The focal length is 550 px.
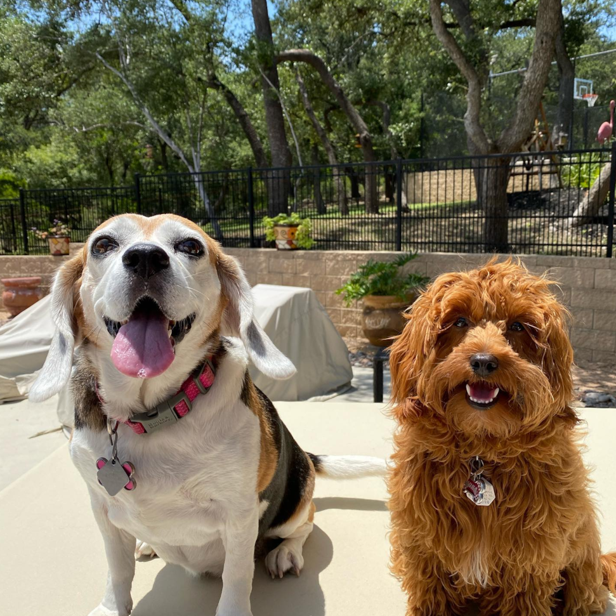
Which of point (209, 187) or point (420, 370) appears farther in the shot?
point (209, 187)

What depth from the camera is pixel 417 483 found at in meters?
1.73

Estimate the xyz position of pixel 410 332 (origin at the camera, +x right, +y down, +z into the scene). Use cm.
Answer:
(32, 8, 174)

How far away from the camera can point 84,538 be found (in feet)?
8.25

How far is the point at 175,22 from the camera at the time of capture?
1615 centimetres

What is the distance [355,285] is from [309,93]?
16129 mm

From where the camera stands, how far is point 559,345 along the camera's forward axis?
157cm

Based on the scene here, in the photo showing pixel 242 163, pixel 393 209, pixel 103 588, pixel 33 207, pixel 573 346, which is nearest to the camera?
pixel 103 588

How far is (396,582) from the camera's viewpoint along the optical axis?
2.19m

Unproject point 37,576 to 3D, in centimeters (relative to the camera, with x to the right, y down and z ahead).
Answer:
(-110, 110, 226)

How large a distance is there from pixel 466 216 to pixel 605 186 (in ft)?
9.92

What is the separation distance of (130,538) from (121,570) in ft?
0.36

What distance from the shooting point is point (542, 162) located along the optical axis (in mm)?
9054

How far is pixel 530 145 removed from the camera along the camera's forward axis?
15811 mm

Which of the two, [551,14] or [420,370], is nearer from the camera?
[420,370]

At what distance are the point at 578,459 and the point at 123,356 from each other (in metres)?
1.40

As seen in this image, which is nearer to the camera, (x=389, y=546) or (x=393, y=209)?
(x=389, y=546)

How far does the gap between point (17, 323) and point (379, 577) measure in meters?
5.76

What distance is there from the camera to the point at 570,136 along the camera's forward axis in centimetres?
1754

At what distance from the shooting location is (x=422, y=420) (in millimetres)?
1640

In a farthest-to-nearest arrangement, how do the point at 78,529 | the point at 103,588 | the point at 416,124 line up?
the point at 416,124 → the point at 78,529 → the point at 103,588

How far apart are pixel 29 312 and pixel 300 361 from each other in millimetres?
3287

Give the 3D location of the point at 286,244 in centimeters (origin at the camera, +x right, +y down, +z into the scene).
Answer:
(-42, -123, 1075)
